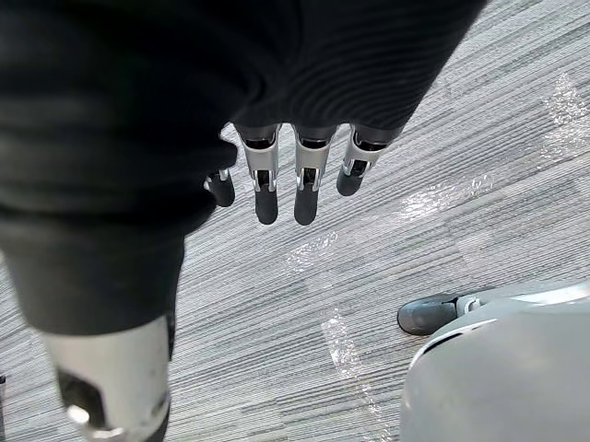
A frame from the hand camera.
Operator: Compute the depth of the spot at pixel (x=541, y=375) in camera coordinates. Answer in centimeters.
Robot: 13.4
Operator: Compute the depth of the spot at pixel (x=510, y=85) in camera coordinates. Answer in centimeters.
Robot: 51.4
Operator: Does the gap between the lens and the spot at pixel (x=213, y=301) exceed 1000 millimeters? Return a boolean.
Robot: False
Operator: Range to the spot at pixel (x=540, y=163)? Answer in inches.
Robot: 18.9
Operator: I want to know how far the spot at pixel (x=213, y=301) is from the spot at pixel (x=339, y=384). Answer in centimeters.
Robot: 34.1
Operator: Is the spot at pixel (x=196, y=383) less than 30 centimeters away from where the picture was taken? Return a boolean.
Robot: False
